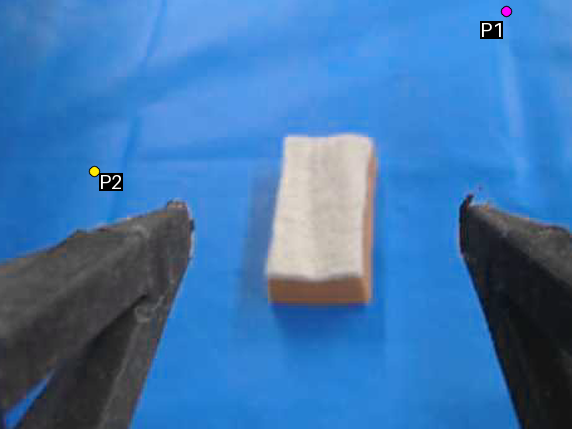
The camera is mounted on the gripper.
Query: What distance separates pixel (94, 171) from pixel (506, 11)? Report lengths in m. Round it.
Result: roughly 0.32 m
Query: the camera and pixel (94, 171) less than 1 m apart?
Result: yes
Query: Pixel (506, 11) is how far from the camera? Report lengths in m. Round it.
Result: About 0.58 m from the camera.
